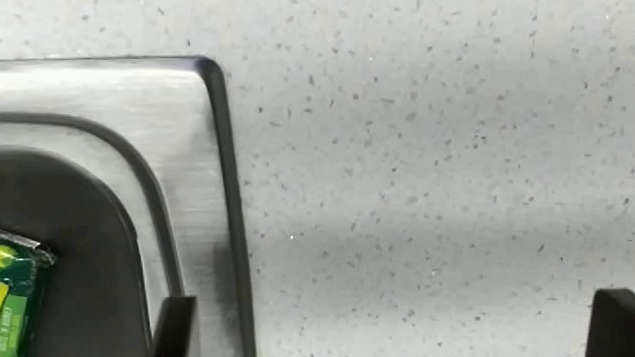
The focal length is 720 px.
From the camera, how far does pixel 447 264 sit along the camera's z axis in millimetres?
332

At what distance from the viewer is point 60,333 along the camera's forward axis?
0.48 meters

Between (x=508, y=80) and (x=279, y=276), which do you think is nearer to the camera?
(x=508, y=80)

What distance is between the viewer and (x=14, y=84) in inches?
11.61

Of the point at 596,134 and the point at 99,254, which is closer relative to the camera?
the point at 596,134

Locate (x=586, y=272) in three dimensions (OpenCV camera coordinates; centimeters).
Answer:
(12.1, 4.3, 33.6)

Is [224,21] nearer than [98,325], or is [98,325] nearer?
[224,21]

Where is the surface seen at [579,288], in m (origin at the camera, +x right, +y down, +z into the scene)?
(0.119, 0.051, 0.338)

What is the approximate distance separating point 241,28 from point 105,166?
3.32 inches

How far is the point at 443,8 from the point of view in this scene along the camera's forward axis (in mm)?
298

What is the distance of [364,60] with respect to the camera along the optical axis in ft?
0.99

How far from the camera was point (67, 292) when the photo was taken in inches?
18.34

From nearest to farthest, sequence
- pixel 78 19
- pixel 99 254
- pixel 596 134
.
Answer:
pixel 78 19, pixel 596 134, pixel 99 254

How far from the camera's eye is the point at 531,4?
0.981 feet

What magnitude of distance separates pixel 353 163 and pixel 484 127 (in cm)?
5.6

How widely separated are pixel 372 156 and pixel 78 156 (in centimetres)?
12.8

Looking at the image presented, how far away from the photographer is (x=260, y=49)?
299 mm

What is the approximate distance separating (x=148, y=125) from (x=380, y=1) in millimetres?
107

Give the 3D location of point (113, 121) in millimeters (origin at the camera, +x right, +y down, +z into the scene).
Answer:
(-86, -24, 302)

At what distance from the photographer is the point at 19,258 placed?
43.7 centimetres

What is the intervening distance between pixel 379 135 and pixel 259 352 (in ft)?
0.39

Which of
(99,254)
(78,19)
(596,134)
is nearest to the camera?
(78,19)

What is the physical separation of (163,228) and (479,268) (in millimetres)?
144
